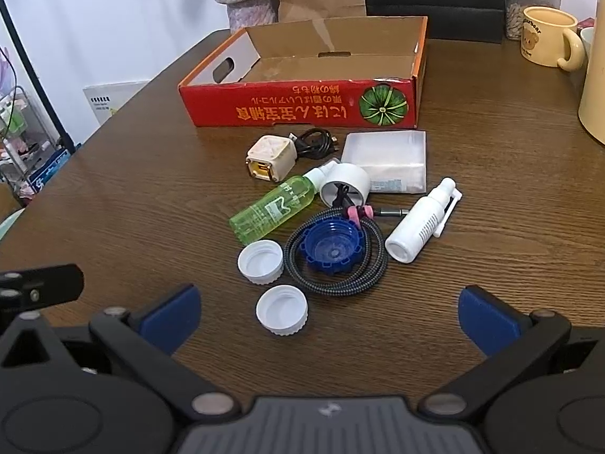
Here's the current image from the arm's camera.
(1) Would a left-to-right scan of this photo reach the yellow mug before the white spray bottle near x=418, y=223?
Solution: no
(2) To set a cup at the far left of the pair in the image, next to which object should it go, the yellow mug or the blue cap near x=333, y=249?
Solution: the blue cap
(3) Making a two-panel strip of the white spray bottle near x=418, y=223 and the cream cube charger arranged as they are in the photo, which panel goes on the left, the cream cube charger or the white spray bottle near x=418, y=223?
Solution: the cream cube charger
